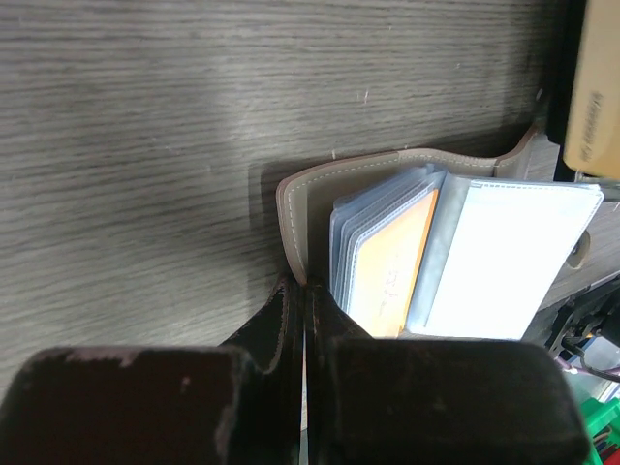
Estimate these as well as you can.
distance from the surface at (28, 39) to the surface at (345, 161) is roughly 95 millimetres
Of the surface at (194, 26) and the surface at (429, 73), the more distant from the viewpoint is the surface at (429, 73).
The image puts the surface at (345, 161) at a depth of 139 millimetres.
The z-distance from the camera to the surface at (557, 245) is 158 millimetres.
Along the camera's viewing axis, the surface at (389, 70) is 131 millimetres out.
The vector from the surface at (389, 70) to the surface at (201, 18) has a length of 66 millimetres.
